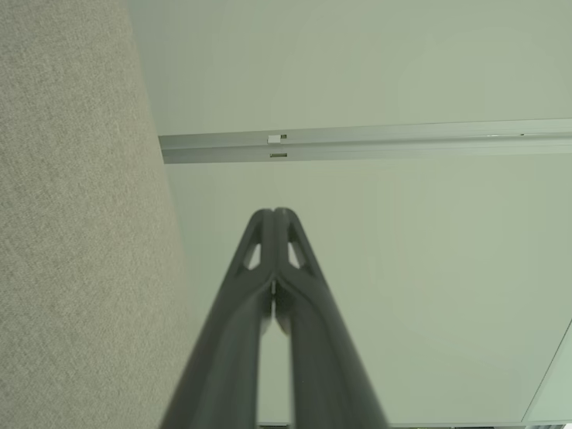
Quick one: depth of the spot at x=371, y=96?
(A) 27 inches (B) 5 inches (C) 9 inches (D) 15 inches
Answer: A
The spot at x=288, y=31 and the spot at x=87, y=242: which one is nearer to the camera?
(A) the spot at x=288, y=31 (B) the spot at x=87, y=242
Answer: B
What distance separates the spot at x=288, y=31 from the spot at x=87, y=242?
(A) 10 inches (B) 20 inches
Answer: B
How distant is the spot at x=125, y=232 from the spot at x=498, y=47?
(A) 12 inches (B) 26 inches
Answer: B
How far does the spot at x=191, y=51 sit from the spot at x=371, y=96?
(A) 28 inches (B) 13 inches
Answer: B
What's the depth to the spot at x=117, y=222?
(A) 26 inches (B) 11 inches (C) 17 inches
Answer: B
